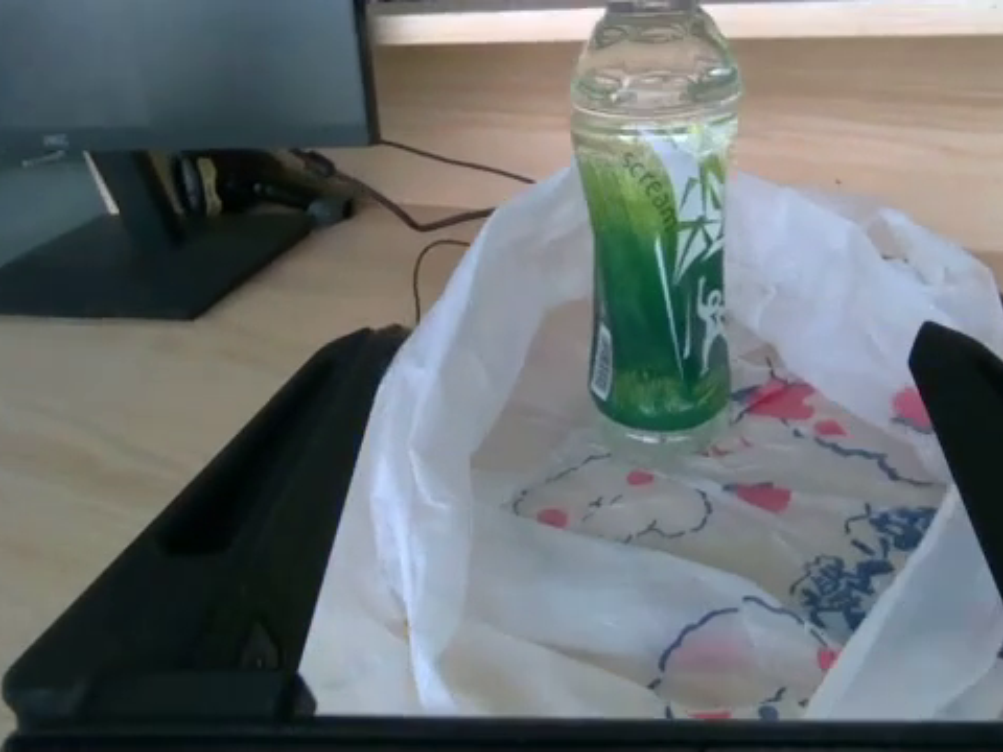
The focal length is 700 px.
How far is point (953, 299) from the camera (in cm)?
31.8
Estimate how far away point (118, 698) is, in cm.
6.0
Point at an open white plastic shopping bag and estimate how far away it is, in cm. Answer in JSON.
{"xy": [813, 565], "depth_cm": 26.8}
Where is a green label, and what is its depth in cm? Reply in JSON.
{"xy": [659, 230], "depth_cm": 26.3}
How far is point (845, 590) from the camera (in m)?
0.259
